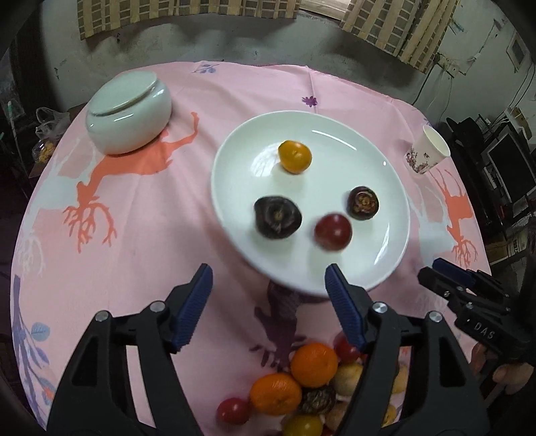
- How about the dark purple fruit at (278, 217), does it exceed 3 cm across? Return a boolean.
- true
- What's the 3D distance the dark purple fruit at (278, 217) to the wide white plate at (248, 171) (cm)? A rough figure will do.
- 8 cm
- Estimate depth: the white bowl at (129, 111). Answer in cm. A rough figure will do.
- 19 cm
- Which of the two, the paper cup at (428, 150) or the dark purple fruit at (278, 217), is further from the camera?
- the paper cup
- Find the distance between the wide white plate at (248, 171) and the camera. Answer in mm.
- 244 mm
